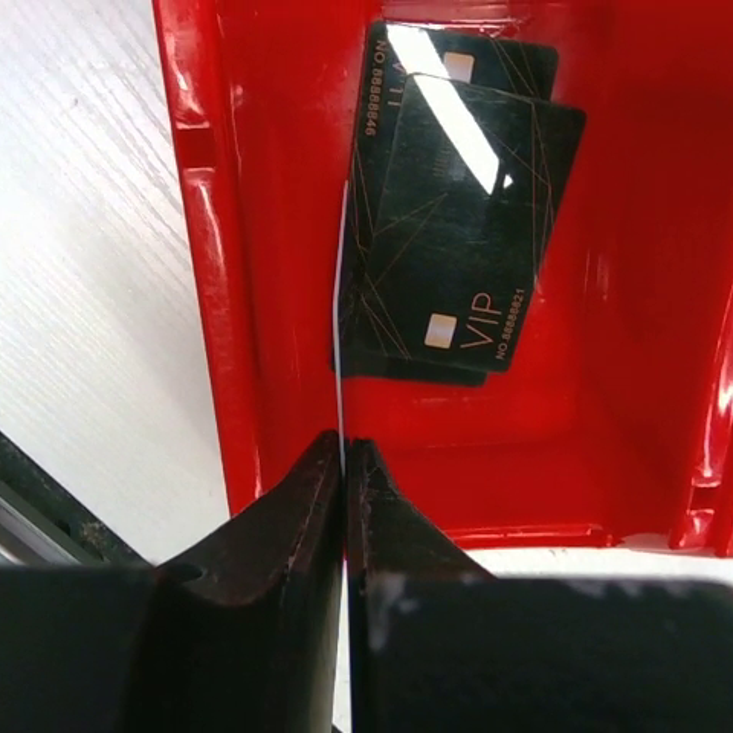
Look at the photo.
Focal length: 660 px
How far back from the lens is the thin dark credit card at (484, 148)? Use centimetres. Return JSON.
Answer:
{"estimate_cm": 19.3}
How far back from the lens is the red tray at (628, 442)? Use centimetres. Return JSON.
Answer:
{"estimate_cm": 20.0}
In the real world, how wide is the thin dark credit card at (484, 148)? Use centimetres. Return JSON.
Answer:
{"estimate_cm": 5.3}
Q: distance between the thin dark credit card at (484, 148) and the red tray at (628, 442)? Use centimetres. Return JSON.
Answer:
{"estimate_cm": 9.8}
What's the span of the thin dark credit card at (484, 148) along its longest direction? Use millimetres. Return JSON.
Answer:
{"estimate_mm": 85}
